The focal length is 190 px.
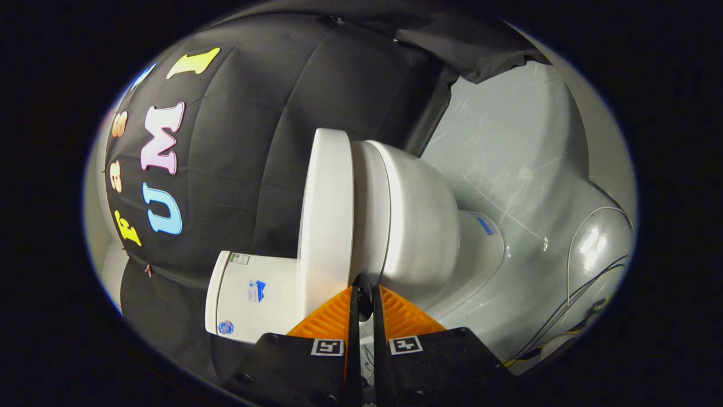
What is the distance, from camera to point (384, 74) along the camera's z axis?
66.0 cm

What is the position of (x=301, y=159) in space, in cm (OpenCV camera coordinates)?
(-26.9, -22.4, 78.3)

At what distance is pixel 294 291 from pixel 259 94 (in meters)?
0.867

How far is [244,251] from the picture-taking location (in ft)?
2.935

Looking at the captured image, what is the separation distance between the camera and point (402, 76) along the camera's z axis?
2.253ft

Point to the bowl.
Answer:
[422,227]

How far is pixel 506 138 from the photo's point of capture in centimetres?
47.3

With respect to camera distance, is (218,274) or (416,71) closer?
(218,274)

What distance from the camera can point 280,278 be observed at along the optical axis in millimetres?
522

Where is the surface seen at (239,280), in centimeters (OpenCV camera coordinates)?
(-39.3, 28.1, 45.4)

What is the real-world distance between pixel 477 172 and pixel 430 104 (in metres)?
0.519

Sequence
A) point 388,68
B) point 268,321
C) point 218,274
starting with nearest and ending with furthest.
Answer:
point 268,321, point 218,274, point 388,68

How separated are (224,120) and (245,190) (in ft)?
1.318

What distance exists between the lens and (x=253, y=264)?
1.785 ft

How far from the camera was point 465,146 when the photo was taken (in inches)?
26.72

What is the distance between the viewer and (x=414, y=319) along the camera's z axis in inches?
3.40

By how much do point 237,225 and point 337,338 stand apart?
979mm
